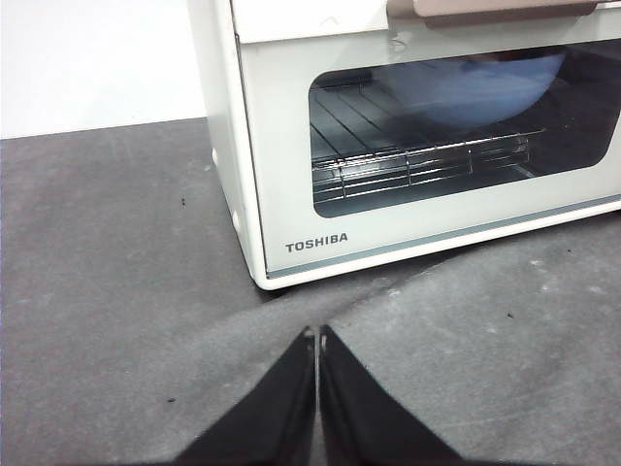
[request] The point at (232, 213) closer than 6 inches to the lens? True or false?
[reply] False
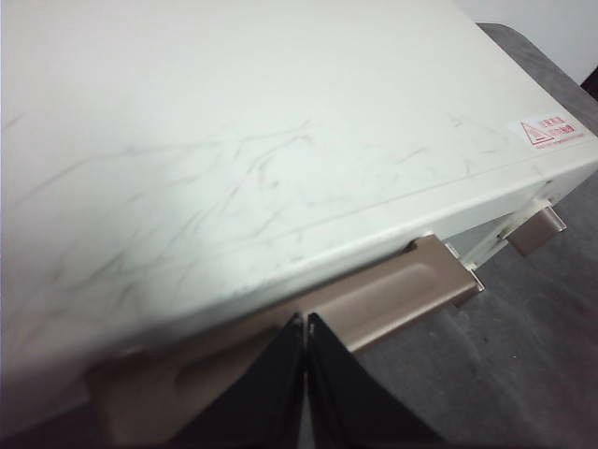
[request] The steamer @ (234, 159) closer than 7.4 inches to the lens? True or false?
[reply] True
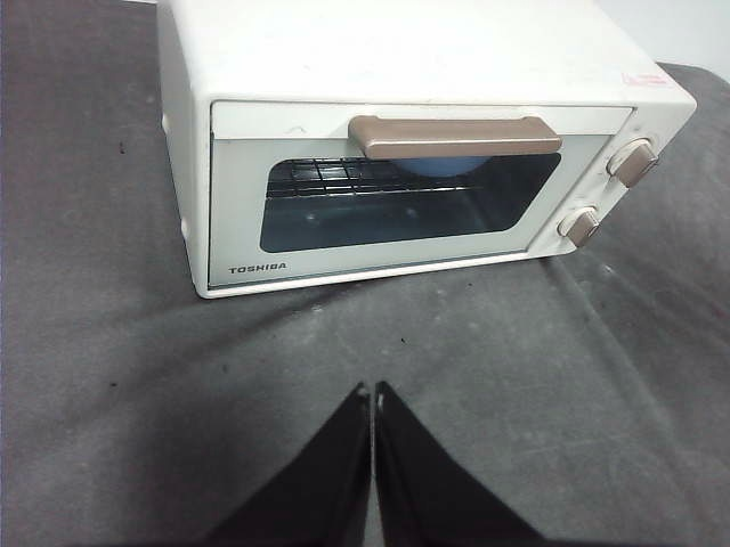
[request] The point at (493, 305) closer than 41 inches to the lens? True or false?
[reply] True
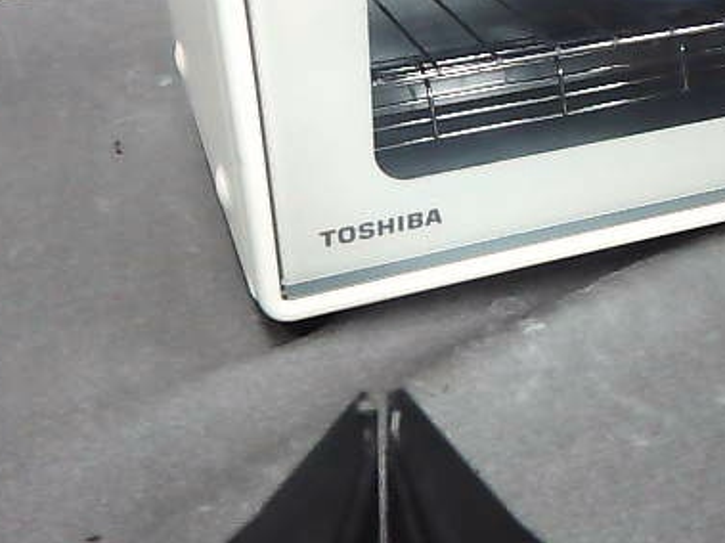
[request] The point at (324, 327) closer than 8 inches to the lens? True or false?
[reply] False
